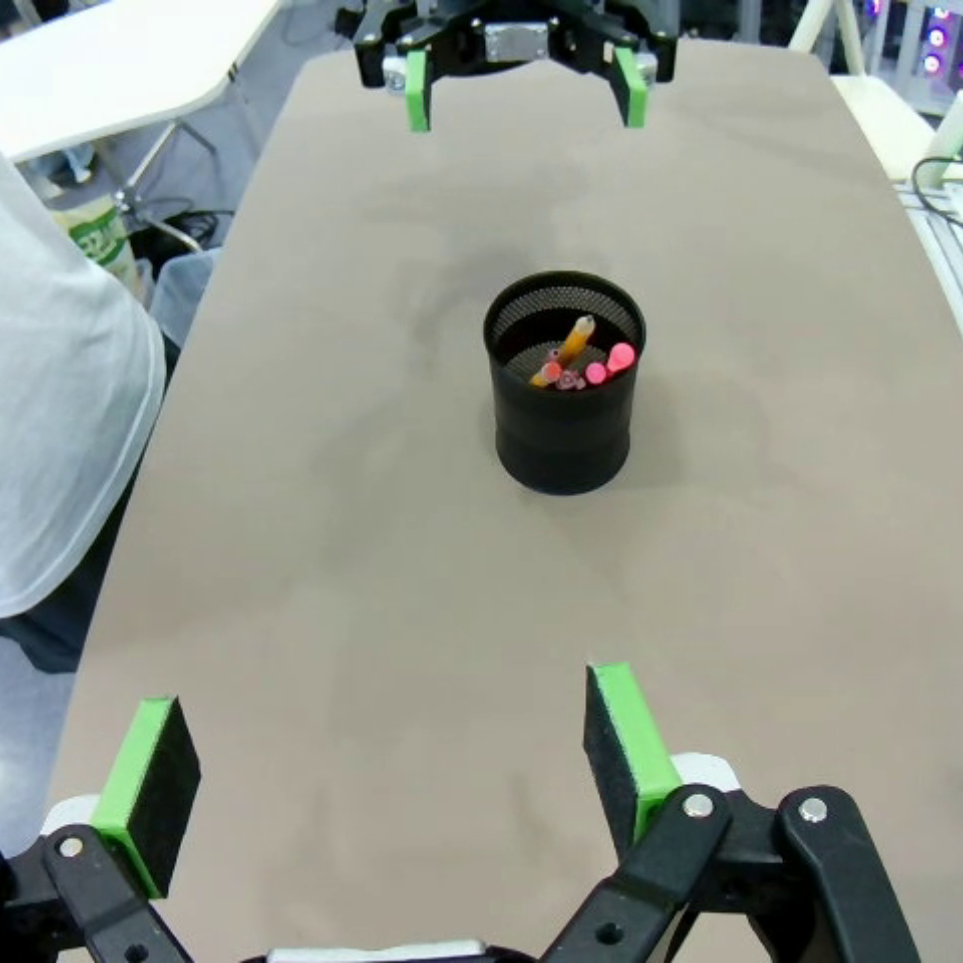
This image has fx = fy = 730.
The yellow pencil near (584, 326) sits 36.4 centimetres from the camera.
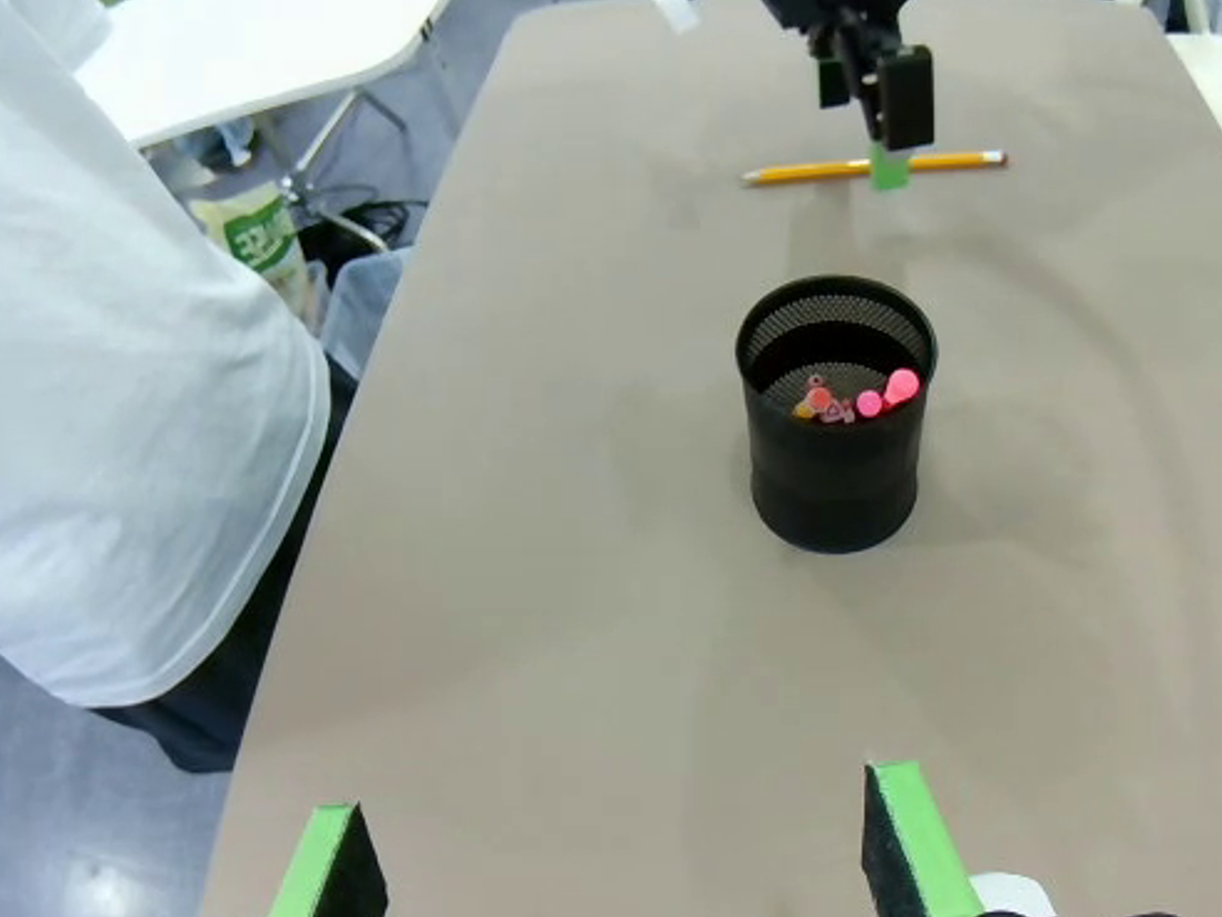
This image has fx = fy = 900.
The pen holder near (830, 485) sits 37.1 centimetres from the camera.
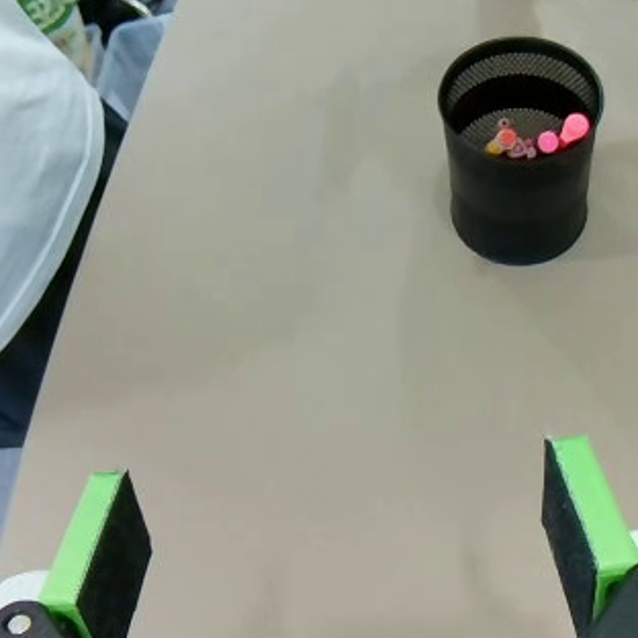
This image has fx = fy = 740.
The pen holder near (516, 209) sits 37.1 centimetres from the camera.
